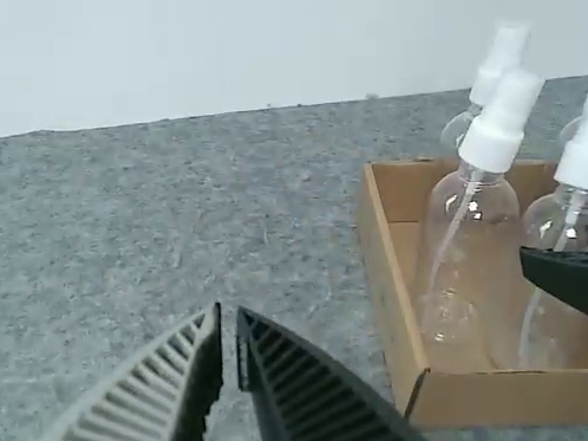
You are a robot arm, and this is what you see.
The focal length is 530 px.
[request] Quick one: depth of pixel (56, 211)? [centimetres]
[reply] 39.1 cm.
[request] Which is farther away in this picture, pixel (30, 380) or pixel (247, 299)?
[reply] Pixel (247, 299).
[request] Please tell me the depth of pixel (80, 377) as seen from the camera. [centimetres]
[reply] 28.3 cm.
